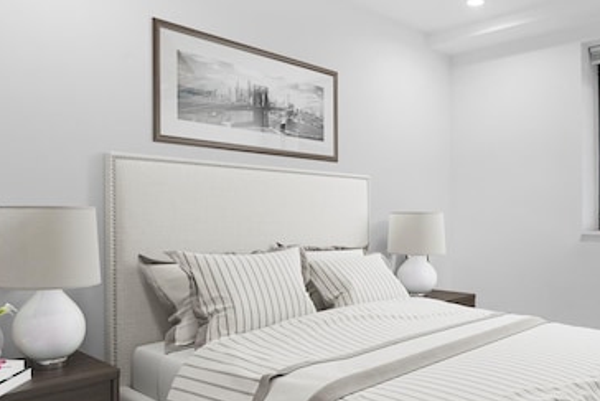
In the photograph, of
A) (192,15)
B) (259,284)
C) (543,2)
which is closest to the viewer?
(259,284)

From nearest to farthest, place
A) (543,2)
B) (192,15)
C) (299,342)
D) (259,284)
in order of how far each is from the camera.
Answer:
(299,342) → (259,284) → (192,15) → (543,2)

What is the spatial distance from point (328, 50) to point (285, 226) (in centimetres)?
117

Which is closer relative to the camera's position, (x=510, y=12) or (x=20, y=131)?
(x=20, y=131)

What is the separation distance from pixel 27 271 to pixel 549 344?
186 centimetres

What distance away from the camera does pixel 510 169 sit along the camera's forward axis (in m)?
3.96

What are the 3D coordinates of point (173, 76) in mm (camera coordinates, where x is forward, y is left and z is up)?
(2823, 592, 593)

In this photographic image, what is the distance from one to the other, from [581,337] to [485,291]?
2031mm

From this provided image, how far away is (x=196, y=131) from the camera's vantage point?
2903mm

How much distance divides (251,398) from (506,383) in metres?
0.76

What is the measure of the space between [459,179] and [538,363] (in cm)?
273

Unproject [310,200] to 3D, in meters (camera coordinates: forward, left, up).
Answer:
(3.28, -0.07, 0.00)

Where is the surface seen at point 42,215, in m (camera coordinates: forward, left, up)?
(2.04, 0.86, -0.05)

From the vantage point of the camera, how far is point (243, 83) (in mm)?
3080

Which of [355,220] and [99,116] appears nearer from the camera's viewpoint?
[99,116]

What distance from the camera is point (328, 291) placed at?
2702 millimetres

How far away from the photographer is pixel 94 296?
2.53 meters

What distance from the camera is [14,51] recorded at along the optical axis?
2.39m

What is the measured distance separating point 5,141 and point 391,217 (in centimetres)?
217

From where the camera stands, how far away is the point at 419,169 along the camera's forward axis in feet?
13.4

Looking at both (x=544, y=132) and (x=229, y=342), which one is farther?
(x=544, y=132)

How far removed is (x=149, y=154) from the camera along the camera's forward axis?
2738 millimetres

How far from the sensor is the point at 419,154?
13.5 ft
